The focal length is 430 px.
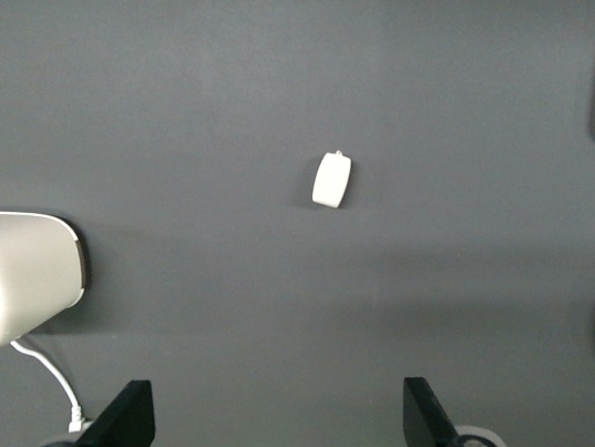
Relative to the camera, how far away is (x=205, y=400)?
64.0cm

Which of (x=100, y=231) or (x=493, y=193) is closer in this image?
(x=493, y=193)

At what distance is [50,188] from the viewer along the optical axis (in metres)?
0.591

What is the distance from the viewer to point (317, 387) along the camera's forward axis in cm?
62.0

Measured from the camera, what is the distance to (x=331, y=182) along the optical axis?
0.523 metres

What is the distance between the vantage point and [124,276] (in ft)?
1.999

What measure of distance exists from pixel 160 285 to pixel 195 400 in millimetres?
188

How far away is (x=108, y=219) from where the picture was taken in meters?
0.594

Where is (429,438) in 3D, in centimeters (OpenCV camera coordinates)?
(3.6, 5.9, 11.4)

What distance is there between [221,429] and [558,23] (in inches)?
27.91

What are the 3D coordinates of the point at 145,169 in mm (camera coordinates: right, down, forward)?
(-201, -72, 575)

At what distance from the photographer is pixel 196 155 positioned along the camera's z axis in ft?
1.859

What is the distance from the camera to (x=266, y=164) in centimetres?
56.2

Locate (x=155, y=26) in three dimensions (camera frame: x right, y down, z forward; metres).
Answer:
(-0.174, -0.241, 0.539)

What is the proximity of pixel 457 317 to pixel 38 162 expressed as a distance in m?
0.607

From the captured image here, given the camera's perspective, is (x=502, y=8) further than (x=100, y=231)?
No

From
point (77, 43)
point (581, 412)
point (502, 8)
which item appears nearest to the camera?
point (502, 8)

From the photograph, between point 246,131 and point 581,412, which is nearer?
point 246,131

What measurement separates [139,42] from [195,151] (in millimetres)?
147

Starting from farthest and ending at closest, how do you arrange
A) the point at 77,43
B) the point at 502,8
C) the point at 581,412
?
the point at 581,412
the point at 77,43
the point at 502,8

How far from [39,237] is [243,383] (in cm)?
33.7

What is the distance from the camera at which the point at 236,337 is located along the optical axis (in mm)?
614

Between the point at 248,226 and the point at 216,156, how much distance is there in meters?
0.100
